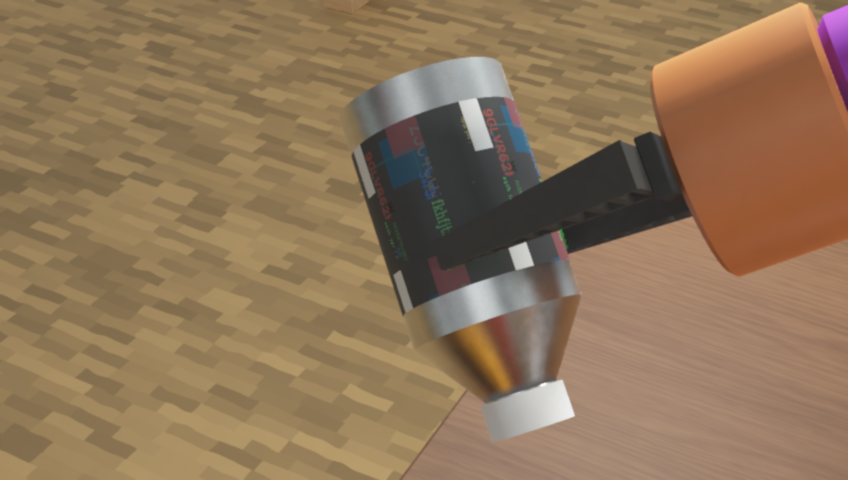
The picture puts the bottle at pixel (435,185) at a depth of 39.0 centimeters.
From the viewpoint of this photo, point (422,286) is 39.2 centimeters away.
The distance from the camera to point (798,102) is 33.6 centimeters.
